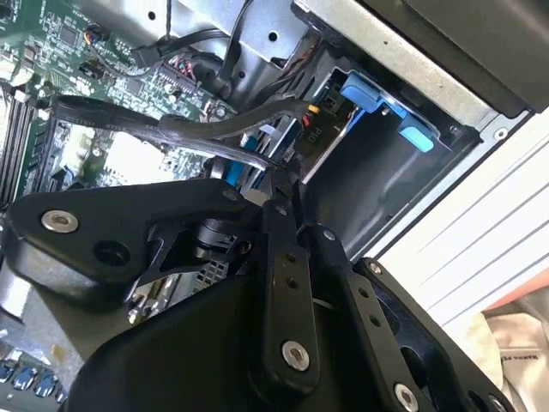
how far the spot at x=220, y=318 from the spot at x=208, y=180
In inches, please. Approximately 2 inches
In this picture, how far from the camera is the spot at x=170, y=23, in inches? Approximately 10 inches
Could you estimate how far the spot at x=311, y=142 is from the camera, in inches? Approximately 6 inches
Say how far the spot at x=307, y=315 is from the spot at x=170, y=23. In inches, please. Approximately 10 inches
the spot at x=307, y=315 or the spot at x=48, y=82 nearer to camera The spot at x=307, y=315
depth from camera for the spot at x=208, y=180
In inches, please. Approximately 4 inches
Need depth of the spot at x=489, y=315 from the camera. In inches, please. Approximately 23 inches
